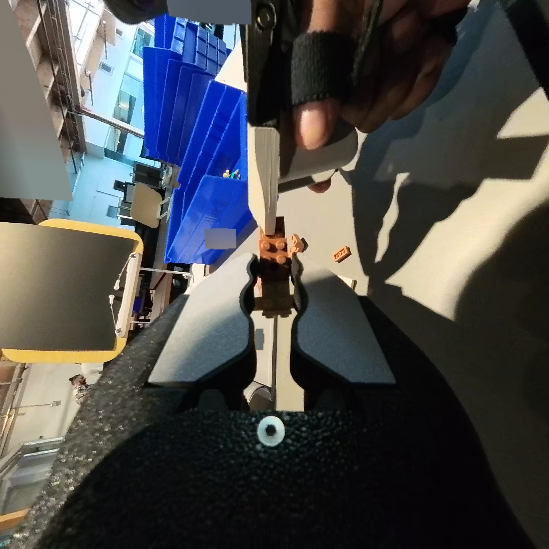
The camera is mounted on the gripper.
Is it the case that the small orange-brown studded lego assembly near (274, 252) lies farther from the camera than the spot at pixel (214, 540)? Yes
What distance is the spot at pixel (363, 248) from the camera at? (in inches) The spot at pixel (363, 248) sits about 7.7 inches away.
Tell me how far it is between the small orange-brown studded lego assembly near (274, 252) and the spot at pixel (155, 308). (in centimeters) ~215.8 centimeters
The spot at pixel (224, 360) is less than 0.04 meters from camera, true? No
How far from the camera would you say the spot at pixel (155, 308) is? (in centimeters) Looks like 200.2 centimeters.
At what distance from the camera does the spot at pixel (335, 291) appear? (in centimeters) That's 9.6 centimeters.
